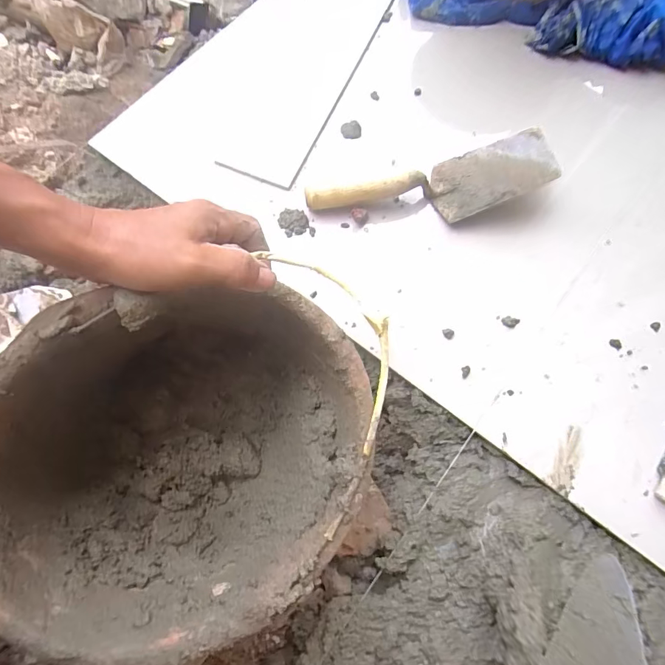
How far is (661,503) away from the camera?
17.22 inches

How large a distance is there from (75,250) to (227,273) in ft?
0.278

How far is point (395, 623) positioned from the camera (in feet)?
1.341

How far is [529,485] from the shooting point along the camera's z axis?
453 mm

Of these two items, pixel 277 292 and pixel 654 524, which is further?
pixel 654 524

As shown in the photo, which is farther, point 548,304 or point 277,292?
point 548,304

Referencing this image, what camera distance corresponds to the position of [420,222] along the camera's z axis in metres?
0.540

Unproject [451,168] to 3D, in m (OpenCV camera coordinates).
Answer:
(0.149, -0.205, 0.549)

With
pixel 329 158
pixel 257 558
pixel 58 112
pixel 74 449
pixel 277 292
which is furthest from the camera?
pixel 58 112

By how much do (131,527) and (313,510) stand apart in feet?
0.556

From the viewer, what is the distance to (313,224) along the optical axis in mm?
539

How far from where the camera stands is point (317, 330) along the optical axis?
330 millimetres

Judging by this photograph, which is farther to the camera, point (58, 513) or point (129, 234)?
point (58, 513)

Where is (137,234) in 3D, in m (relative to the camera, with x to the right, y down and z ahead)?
(-0.116, -0.058, 0.260)

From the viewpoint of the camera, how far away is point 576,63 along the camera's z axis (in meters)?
0.642

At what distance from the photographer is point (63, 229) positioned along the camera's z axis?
0.798 feet

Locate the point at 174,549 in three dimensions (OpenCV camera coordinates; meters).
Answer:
(-0.136, 0.188, 0.378)

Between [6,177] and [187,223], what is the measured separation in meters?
0.093

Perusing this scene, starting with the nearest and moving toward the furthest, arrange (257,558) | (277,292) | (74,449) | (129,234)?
(129,234), (277,292), (257,558), (74,449)

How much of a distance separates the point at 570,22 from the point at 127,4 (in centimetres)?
73.5

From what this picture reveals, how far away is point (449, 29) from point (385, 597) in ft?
2.460

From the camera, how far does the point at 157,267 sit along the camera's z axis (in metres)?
0.260

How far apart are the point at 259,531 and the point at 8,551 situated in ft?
0.578
